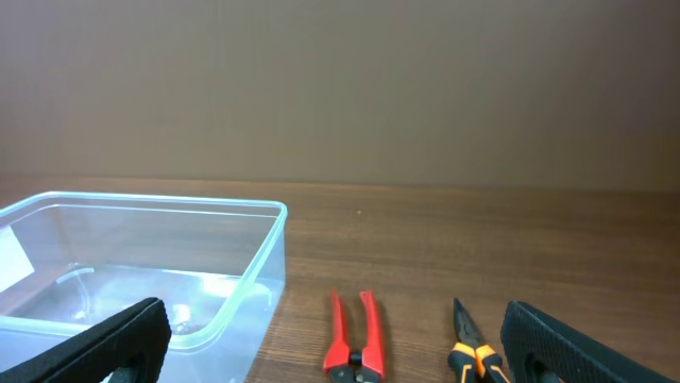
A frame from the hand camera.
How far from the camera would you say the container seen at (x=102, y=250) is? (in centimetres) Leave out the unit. 42.3
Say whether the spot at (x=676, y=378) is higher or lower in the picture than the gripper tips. lower
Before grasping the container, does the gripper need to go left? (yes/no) yes
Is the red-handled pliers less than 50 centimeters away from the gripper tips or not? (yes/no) yes
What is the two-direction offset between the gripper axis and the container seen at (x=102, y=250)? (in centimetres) left 29.2; down 17.2
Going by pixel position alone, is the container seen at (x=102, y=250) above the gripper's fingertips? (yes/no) yes
